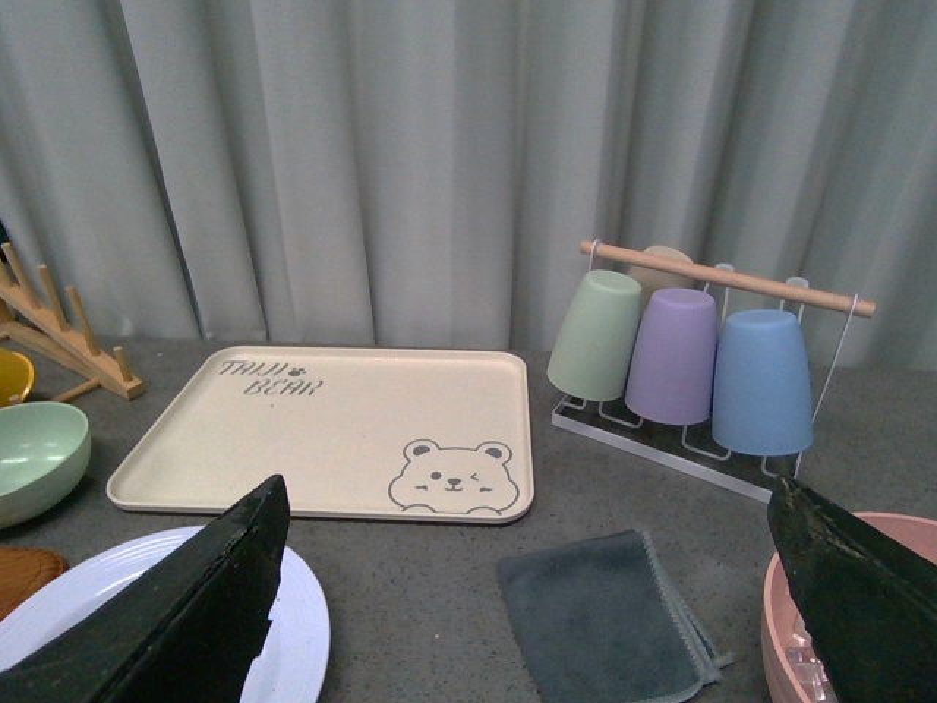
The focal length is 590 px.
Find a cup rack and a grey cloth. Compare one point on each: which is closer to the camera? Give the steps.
Cup rack: at (606, 423), depth ≈ 59.5 cm
Grey cloth: at (606, 630), depth ≈ 39.0 cm
Compare the depths: 39.0 < 59.5
Closer to the camera: grey cloth
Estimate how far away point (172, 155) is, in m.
0.62
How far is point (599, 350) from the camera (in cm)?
52.9
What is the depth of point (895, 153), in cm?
60.8
